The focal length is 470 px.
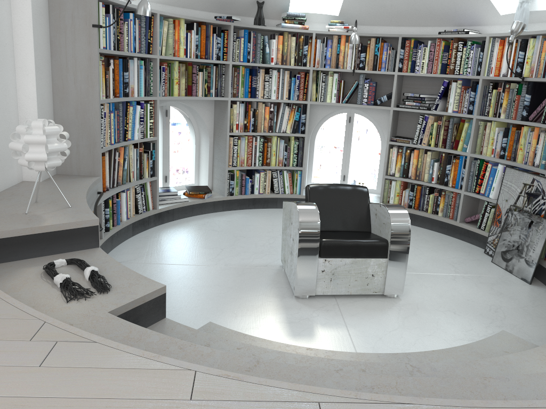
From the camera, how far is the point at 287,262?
3.68m

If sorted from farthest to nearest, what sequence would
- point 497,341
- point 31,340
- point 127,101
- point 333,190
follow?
point 127,101 > point 333,190 > point 497,341 > point 31,340

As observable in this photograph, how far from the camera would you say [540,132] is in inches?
161

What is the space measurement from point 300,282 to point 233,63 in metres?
2.71

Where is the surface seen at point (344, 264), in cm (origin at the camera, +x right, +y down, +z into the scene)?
(51, 53, 336)

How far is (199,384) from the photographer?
1.32 m

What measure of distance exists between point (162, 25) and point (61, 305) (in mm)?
3148

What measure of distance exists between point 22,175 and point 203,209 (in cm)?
212

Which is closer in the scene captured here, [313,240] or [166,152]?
[313,240]

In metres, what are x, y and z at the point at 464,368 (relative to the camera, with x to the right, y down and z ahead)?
(0.84, 0.78, 2.07)

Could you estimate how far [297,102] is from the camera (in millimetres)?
5384

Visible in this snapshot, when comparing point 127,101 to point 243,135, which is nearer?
point 127,101

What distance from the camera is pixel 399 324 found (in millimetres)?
3123

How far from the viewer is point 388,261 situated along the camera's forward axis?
3.39m

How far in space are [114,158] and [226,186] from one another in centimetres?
155

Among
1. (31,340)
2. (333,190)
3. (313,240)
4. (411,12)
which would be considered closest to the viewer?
(31,340)

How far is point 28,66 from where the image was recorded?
3.23 metres

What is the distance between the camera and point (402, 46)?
5.08m

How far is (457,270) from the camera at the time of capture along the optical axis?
410cm

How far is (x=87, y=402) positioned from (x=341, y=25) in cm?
483

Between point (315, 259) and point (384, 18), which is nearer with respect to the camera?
point (315, 259)

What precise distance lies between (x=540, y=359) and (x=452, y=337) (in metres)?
0.84

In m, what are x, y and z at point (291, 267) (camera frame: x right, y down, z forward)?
(0.14, 0.57, 3.50)
